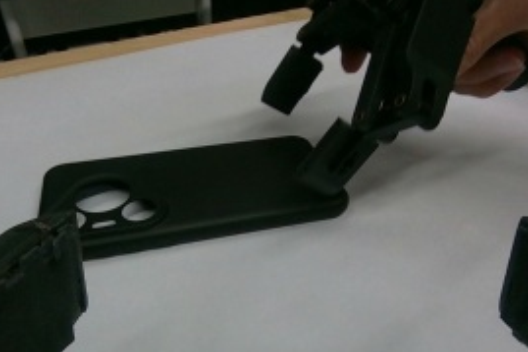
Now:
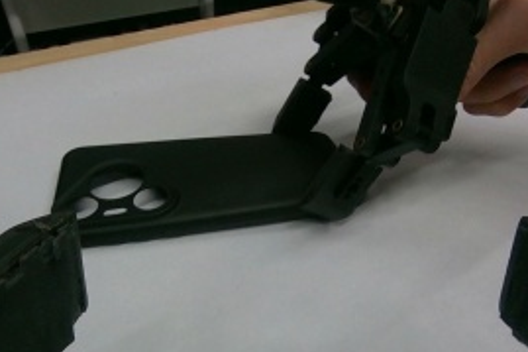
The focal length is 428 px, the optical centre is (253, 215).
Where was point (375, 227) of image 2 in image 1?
[371, 231]
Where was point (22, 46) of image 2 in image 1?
[20, 52]
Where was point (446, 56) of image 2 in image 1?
moved
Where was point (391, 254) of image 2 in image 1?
[387, 259]
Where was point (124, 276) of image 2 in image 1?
[121, 281]
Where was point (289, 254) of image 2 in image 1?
[285, 259]
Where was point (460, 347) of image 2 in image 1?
[455, 351]
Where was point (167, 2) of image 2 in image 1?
[165, 8]
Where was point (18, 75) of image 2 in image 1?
[16, 81]
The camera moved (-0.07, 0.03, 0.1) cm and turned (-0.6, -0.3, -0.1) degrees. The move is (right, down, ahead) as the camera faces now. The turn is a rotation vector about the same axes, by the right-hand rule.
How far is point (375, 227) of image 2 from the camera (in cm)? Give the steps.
In image 1: (371, 231)
Lens distortion: small
Without the rotation = (371, 231) rotated by (0.6, 0.3, 0.1) degrees = (373, 227)
Shift in x = 373 - 375 = -2 px, too small to triangulate
Depth ~ 22.8 cm
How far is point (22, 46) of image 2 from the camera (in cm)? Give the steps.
In image 1: (20, 52)
Lens distortion: small
Without the rotation = (20, 52) rotated by (0.6, 0.3, 0.1) degrees = (22, 47)
Shift in y = 47 - 46 = 1 px, too small to triangulate
Depth ~ 150.7 cm
